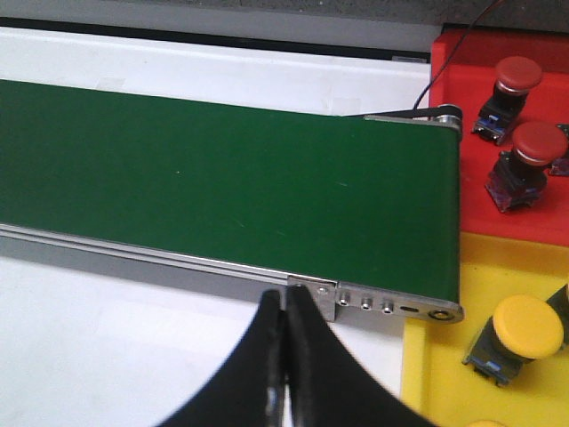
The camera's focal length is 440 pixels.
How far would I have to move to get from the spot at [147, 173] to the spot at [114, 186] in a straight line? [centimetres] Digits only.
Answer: 2.7
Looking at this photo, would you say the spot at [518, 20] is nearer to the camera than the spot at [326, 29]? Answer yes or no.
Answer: Yes.
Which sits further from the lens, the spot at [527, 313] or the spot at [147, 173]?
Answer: spot at [147, 173]
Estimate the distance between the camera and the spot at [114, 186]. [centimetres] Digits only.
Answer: 34.5
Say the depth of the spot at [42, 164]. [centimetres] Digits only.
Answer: 36.4
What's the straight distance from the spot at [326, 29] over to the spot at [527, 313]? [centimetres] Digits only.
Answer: 37.1
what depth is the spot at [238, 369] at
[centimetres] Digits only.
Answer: 7.6
